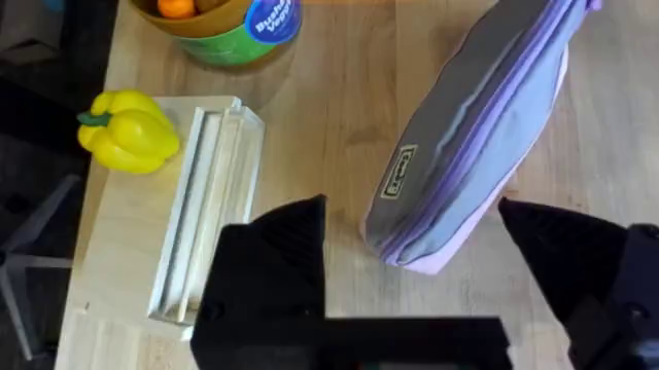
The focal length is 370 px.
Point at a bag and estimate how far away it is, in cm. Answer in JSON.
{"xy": [474, 122], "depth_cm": 20.5}
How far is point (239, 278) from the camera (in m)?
0.120
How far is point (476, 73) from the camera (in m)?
0.225
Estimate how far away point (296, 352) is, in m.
0.093
